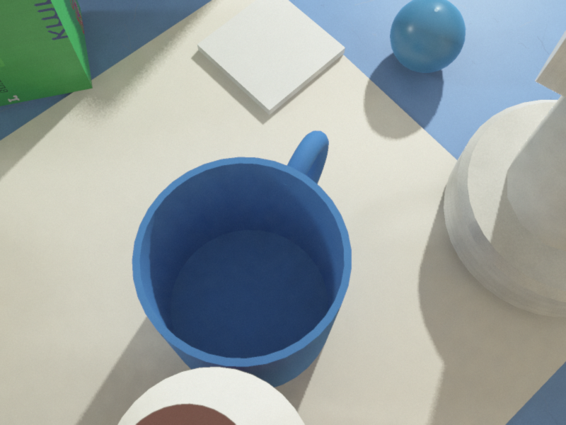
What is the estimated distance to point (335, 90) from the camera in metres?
0.372

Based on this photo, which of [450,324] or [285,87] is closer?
[450,324]

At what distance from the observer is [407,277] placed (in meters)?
0.329

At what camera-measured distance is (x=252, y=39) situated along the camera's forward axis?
37.8 cm

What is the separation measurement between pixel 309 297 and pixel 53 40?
18.7cm

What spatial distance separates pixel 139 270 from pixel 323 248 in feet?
0.296

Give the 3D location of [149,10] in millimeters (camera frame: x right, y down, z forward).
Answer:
(-84, -126, 394)

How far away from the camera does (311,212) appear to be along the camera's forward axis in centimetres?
27.8

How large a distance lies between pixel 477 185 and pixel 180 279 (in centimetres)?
15.7

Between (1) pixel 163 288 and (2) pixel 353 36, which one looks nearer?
(1) pixel 163 288

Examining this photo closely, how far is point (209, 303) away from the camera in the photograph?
0.318 m

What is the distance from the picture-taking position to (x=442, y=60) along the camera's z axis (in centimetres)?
35.3

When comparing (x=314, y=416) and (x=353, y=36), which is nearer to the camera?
(x=314, y=416)

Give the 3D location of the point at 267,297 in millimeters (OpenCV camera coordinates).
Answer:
(-8, 43, 320)

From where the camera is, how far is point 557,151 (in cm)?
25.7

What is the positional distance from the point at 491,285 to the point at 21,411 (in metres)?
0.238

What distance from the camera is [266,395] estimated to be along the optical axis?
0.176 m
